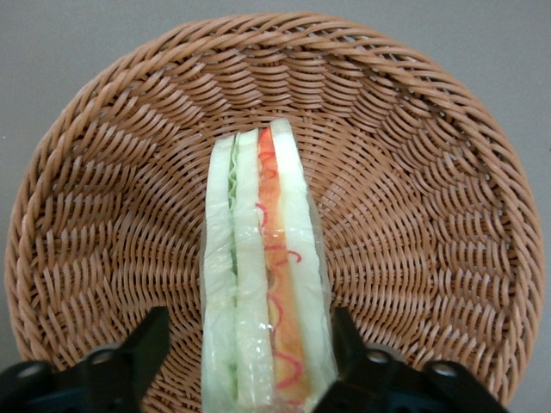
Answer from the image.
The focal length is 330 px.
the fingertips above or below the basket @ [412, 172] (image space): below
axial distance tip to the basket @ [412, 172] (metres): 0.057
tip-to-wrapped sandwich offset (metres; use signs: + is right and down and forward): (0.006, -0.029, -0.028)
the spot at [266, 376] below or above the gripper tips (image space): below
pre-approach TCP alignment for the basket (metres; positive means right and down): (0.097, -0.068)
